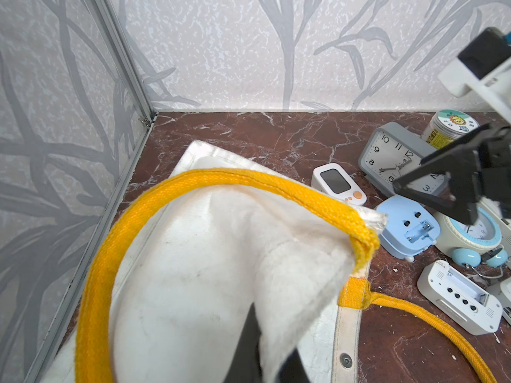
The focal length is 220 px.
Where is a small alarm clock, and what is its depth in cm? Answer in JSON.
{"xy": [331, 180], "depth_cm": 40.9}
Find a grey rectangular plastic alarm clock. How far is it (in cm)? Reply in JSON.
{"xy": [393, 153], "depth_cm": 40.9}
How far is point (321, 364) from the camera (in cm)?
27.2
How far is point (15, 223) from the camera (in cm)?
28.9
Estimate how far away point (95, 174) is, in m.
0.427
